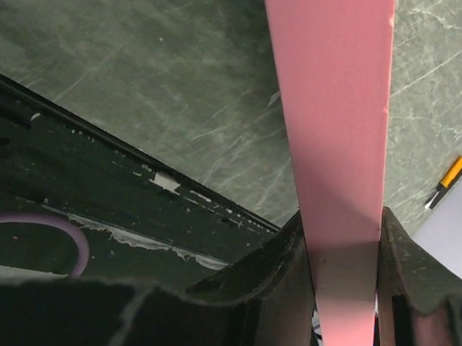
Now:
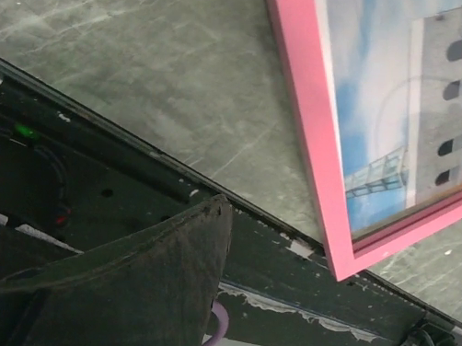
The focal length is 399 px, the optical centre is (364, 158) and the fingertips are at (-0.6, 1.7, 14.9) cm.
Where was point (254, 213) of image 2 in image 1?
[109, 143]
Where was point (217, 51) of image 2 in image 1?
out of view
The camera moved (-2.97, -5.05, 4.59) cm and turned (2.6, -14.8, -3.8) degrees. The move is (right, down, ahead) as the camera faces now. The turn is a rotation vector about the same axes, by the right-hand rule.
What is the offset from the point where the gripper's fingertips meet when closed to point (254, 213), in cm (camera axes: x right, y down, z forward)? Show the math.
In image 1: (109, 143)
Lens distortion: small
Without the rotation = (109, 143) rotated by (-2.6, 14.8, 3.8) degrees = (237, 150)
Parallax in y = 150 - 213 = -63 px
Pixels from centre = 150 - 158 = -8 px
Depth = (focal length * move down - pixels from centre * move ahead) / parallax = (399 * (-5.05) - (-8) * 4.59) / (-63) = (-2014.95 - (-36.72)) / (-63) = -1978.23 / (-63) = 31.4 cm
Right of the camera = (x - centre x) * depth / focal length = (254 - 364) * 31.4 / 399 = -8.7 cm
Down from the camera = (y - centre y) * depth / focal length = (213 - 158) * 31.4 / 399 = 4.3 cm
From the fingertips = (right, down, depth) - fingertips = (-8.7, 4.3, 31.4) - (-0.6, 1.7, 14.9) = (-8.1, 2.6, 16.5) cm
Would closing now pinch that exact spot? no
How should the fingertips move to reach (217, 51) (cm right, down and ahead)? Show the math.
In image 1: out of view, so can't triangulate
Depth: about 22.4 cm
Right of the camera = (x - centre x) * depth / focal length = (217 - 364) * 22.4 / 399 = -8.3 cm
Down from the camera = (y - centre y) * depth / focal length = (51 - 158) * 22.4 / 399 = -6.0 cm
From the fingertips = (right, down, depth) - fingertips = (-8.3, -6.0, 22.4) - (-0.6, 1.7, 14.9) = (-7.7, -7.7, 7.5) cm
Would closing now pinch that exact spot? no
